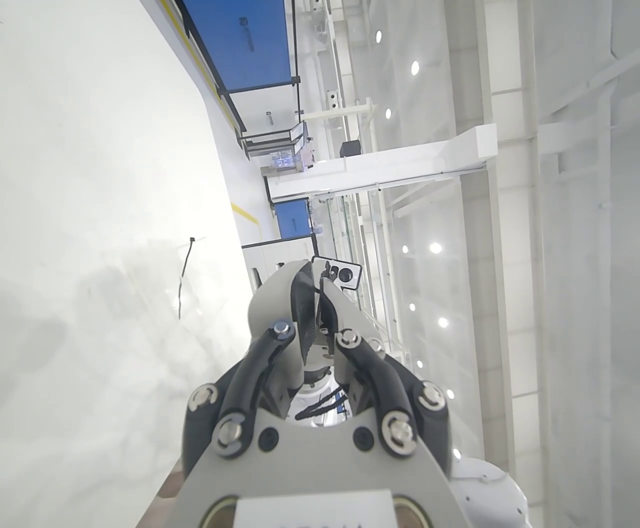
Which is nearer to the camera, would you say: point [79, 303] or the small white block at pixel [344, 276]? Point [79, 303].
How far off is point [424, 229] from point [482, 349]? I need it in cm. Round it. Roughly 225 centimeters.
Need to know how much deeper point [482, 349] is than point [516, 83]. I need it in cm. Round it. Roughly 78 centimeters.
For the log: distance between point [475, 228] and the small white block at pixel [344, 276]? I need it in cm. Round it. Roughly 413 centimeters.
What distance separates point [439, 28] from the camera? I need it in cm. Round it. Roughly 314 centimeters.
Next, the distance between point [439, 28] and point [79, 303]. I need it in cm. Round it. Roughly 510 centimeters.
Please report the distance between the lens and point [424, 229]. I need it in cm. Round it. Roughly 425 centimeters.
